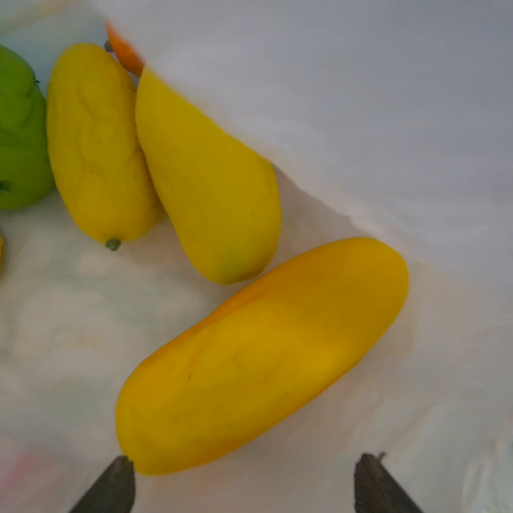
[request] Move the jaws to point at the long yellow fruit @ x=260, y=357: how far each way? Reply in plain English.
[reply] Move the gripper 0.3 in right and 0.4 in up.
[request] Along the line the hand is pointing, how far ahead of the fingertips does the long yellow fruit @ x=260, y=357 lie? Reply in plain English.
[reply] Looks like 1.3 in.
